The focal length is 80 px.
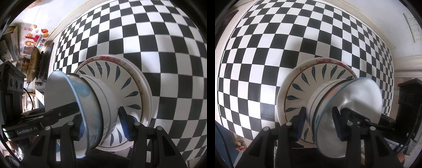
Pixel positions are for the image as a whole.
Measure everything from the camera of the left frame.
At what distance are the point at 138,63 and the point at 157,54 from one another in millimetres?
45

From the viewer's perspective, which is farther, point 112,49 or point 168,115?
point 112,49

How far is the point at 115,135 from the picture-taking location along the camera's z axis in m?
0.136

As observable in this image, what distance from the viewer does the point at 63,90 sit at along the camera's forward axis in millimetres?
138

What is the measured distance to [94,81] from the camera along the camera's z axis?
10.2cm

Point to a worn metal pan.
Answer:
(33, 64)

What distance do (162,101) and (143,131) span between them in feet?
0.295

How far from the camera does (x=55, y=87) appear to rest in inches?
5.26

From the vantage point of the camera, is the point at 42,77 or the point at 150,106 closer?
the point at 150,106

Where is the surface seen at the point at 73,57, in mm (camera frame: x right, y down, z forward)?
(-108, -113, 267)

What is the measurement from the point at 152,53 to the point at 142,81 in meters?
0.075

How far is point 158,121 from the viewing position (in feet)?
0.384

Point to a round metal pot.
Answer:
(22, 64)

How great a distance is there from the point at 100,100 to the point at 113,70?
6.9 cm

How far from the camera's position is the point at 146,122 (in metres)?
0.101

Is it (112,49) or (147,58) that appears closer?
(147,58)

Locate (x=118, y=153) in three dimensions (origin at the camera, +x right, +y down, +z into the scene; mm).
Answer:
(43, 183, 160)

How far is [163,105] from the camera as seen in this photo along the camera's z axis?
11.4 cm

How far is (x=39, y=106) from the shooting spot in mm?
793
